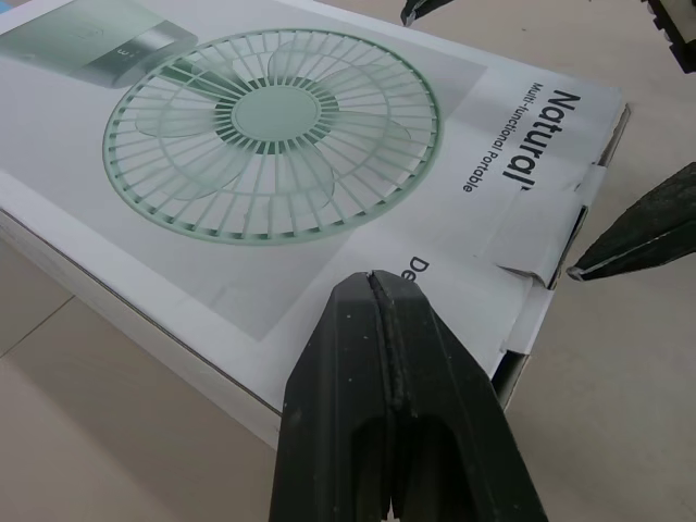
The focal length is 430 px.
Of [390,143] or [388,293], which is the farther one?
[390,143]

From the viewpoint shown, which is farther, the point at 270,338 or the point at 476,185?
the point at 476,185

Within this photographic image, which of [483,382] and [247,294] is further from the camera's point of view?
[247,294]

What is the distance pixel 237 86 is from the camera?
14.5 centimetres

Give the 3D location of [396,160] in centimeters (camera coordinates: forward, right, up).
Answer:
(12.2, 1.4, 2.8)

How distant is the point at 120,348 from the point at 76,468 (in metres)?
0.046

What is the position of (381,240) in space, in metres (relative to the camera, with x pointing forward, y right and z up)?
(0.106, 0.008, 0.005)

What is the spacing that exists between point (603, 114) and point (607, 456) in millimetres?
116

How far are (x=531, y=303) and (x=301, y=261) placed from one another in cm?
5.3

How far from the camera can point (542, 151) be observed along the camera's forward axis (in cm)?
12.4

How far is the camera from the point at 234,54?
15.7 cm

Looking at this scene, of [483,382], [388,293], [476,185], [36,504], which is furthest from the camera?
[36,504]

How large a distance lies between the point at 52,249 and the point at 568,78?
0.166m

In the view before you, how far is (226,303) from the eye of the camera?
0.310ft

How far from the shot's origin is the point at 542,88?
14.2 centimetres

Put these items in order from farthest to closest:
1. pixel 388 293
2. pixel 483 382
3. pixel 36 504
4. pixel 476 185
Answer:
pixel 36 504
pixel 476 185
pixel 388 293
pixel 483 382

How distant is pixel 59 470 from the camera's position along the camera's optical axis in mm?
150

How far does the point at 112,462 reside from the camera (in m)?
0.151

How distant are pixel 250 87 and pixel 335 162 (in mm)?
48

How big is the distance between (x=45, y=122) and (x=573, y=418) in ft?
0.691

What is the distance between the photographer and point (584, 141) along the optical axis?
127mm

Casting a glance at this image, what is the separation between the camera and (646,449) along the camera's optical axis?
0.494 ft

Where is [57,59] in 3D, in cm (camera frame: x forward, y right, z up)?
(16.1, -11.0, 7.6)
